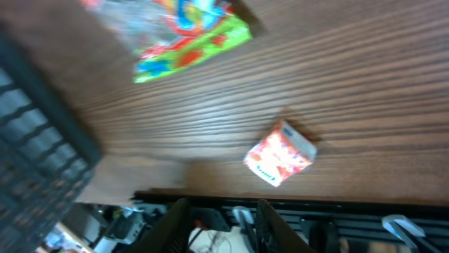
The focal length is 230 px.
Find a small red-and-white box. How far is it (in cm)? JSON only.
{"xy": [279, 154], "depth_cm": 25.2}
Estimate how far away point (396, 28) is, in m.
0.172
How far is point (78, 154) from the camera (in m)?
0.411
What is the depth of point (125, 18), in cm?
20.7
